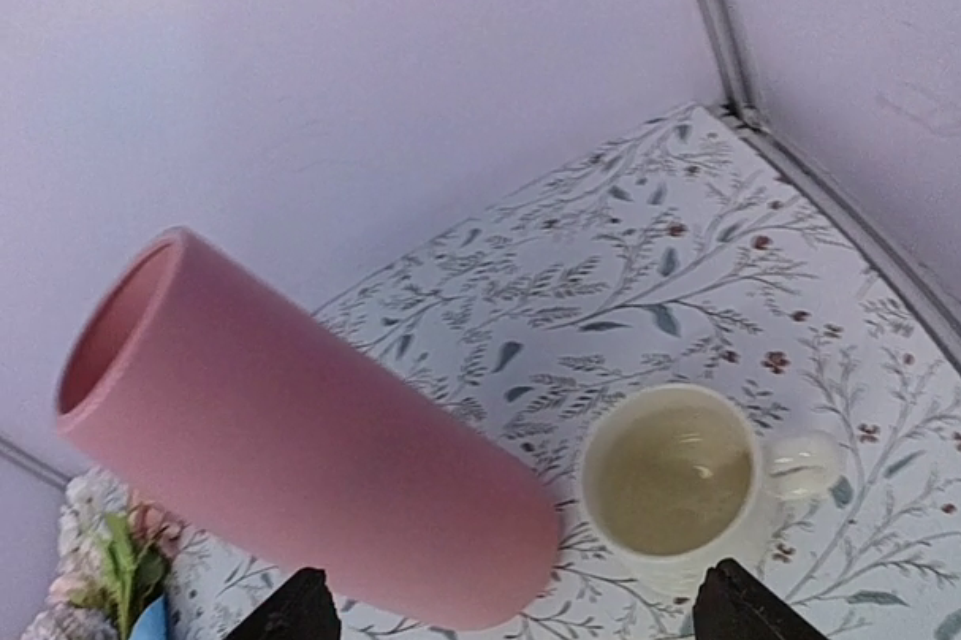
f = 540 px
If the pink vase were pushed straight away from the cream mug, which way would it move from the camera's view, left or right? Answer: left
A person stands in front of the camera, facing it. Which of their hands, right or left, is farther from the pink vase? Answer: left
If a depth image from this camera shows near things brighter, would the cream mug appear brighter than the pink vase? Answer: no
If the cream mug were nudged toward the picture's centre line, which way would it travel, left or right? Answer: left
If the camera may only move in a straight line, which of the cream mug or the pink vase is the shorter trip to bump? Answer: the pink vase
